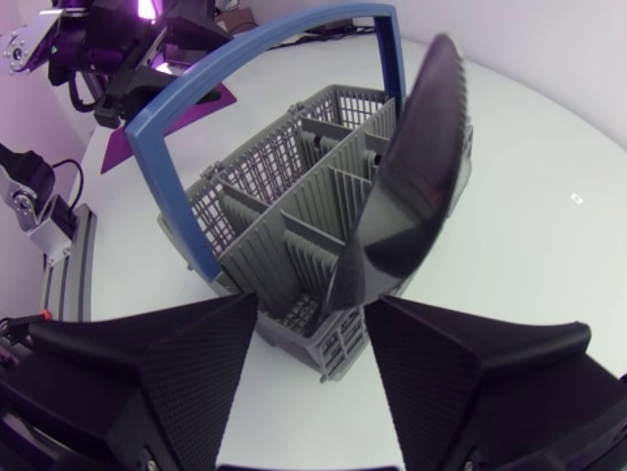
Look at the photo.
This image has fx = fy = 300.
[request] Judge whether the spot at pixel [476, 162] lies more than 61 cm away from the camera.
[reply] No
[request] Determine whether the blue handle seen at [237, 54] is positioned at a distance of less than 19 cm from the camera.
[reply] Yes
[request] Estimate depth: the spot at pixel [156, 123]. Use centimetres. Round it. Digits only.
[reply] 9
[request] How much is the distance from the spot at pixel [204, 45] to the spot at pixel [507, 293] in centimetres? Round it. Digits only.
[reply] 38
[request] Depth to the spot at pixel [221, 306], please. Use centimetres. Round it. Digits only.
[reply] 9
